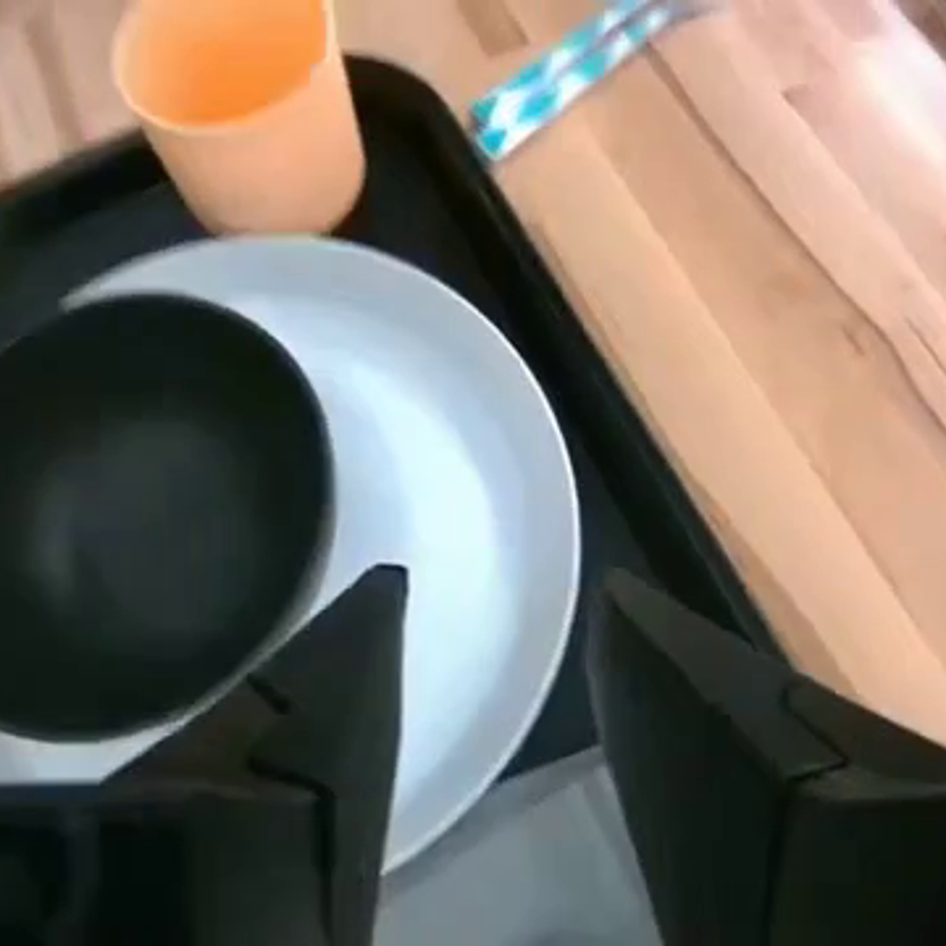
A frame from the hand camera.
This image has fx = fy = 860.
the orange cup in-plane gripper correction	Left: 9.5 centimeters, then up: 8.9 centimeters
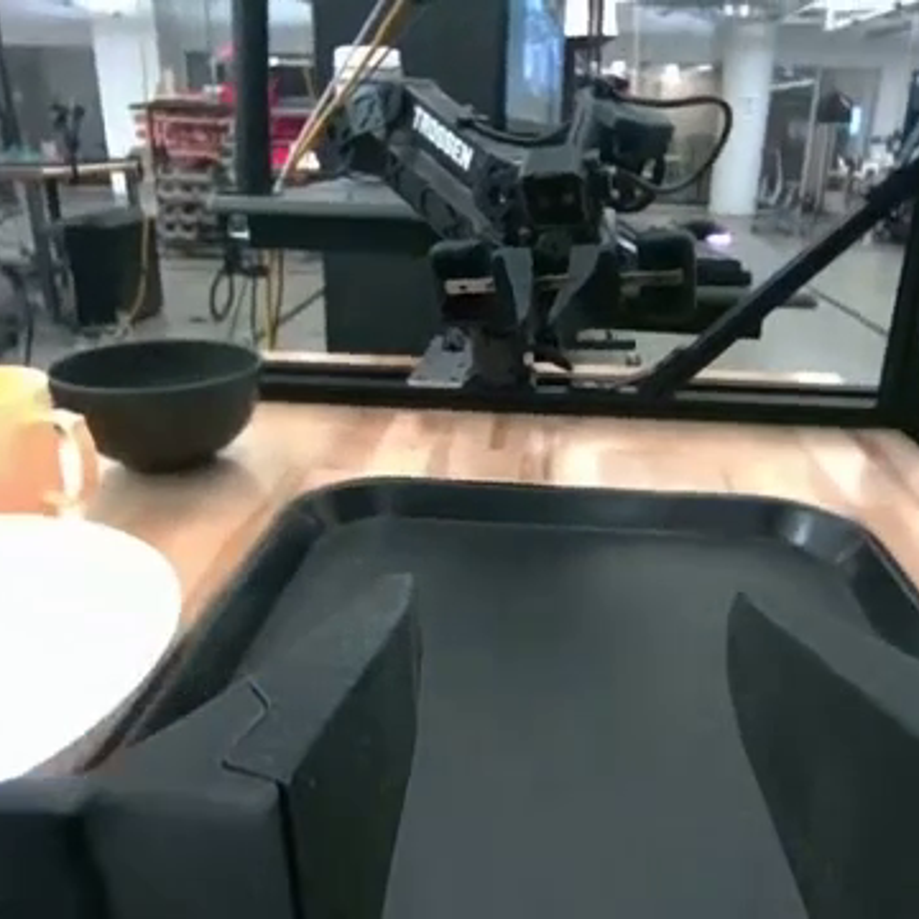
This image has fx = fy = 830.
the black tray located at x=585, y=807 in-plane gripper correction	Right: 2.5 centimeters, then down: 19.6 centimeters
